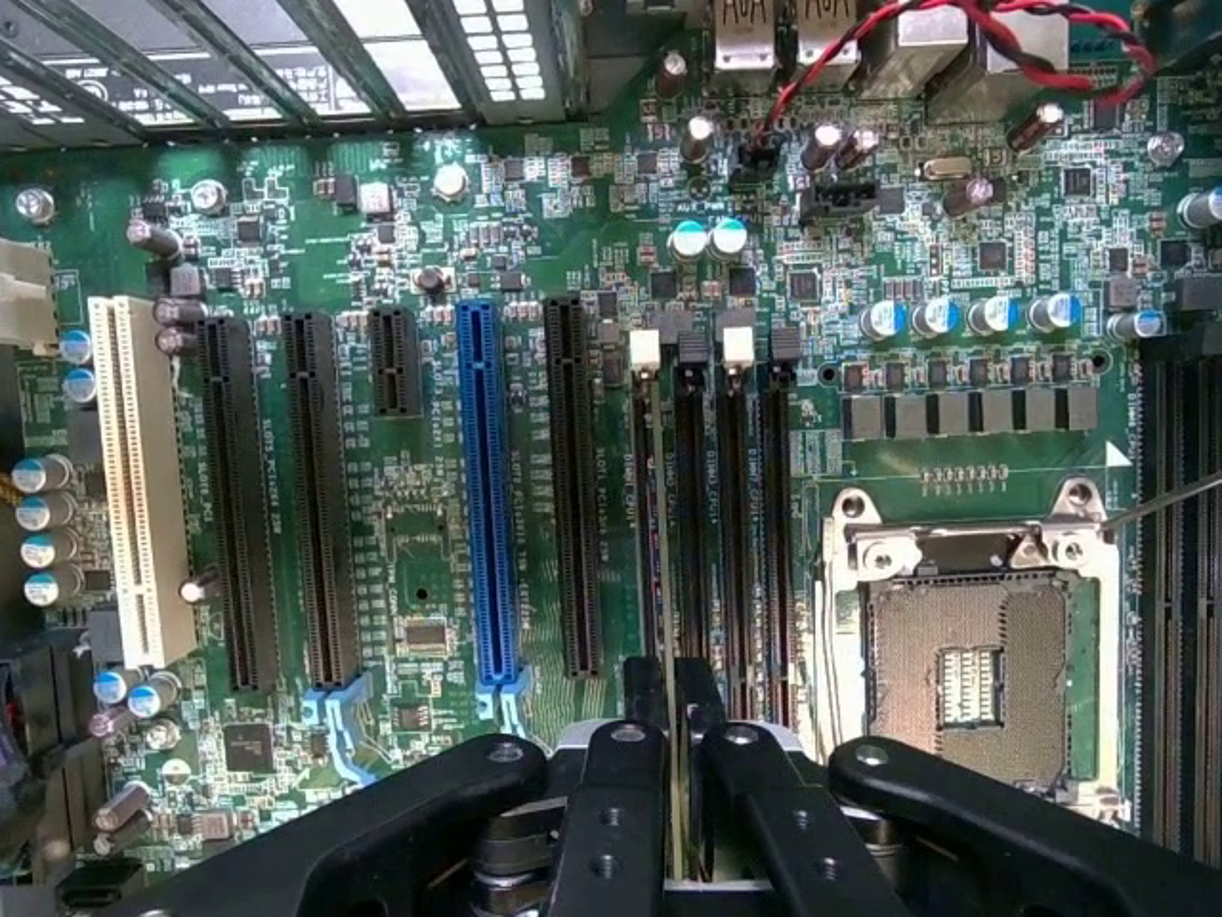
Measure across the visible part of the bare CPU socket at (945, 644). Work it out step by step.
True span ≈ 7.7 cm
Opposite edges: (816, 644), (1119, 644)
Span in the image = 1119 - 816 = 303 px
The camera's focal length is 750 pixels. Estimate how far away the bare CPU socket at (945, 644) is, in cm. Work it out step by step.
Distance = focal length · true span / span in the image = 750 · 7.7 / 303 = 19.1 cm
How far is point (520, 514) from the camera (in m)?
0.186
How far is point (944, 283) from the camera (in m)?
0.181
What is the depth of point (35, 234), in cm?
18.0
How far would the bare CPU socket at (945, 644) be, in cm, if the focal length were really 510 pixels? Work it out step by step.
Distance = focal length · true span / span in the image = 510 · 7.7 / 303 = 13.0 cm
